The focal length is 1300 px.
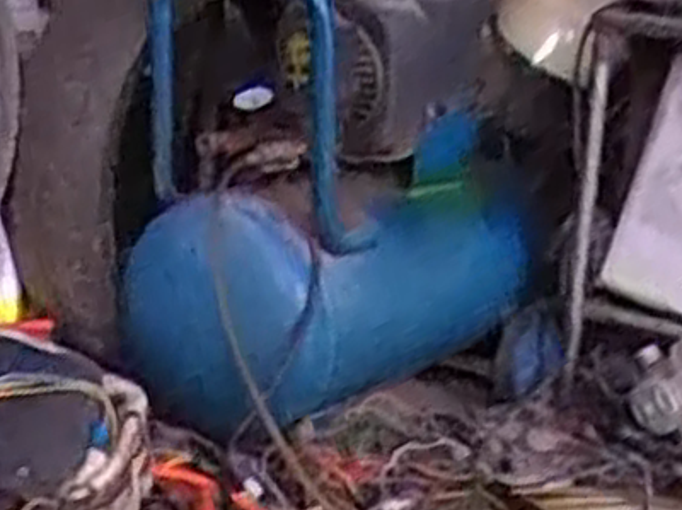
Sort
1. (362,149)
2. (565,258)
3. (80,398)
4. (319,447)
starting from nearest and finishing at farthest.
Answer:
(80,398) < (319,447) < (362,149) < (565,258)

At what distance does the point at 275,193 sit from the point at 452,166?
0.292 meters

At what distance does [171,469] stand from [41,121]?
446 mm

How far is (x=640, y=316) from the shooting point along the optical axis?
5.389 feet

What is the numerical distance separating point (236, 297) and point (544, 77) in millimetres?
785

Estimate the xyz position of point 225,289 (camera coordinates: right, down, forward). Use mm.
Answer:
(-115, 34, 1290)

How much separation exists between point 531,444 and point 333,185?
389 millimetres

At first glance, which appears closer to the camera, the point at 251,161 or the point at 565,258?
the point at 251,161

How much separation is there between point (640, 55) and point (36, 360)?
932mm

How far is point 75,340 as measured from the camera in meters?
1.515

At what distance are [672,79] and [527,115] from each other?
0.305 m

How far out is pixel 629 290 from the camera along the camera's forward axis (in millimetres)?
1673

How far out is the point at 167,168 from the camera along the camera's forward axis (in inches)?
59.49

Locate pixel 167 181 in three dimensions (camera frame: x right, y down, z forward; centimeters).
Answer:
(-20.6, -8.7, 154.3)

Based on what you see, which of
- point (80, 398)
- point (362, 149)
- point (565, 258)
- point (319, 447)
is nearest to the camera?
point (80, 398)

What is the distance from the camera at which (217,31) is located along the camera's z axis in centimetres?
181.7

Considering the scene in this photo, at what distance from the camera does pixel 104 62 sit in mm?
1455

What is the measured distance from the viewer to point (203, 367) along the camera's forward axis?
1391 mm

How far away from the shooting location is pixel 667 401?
1.529m

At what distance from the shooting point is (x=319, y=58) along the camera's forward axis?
134.4cm

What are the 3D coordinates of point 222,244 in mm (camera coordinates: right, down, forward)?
(-124, -11, 1354)

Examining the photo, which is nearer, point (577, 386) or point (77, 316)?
point (77, 316)
